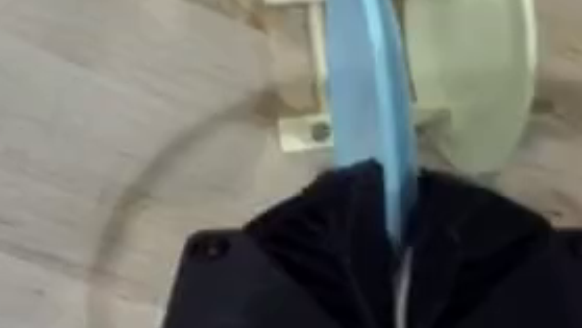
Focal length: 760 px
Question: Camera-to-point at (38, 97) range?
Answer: 36.2 centimeters

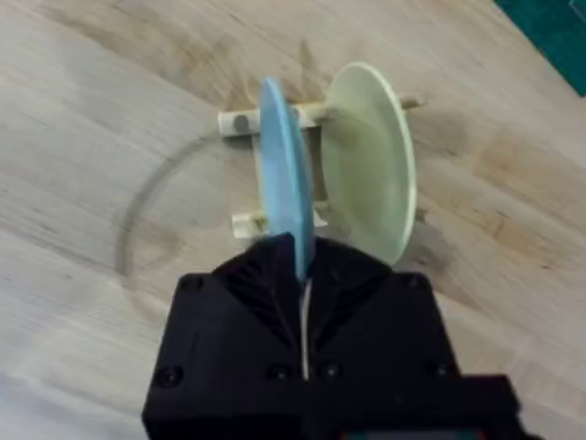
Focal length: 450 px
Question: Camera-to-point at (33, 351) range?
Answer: 31.2 centimeters

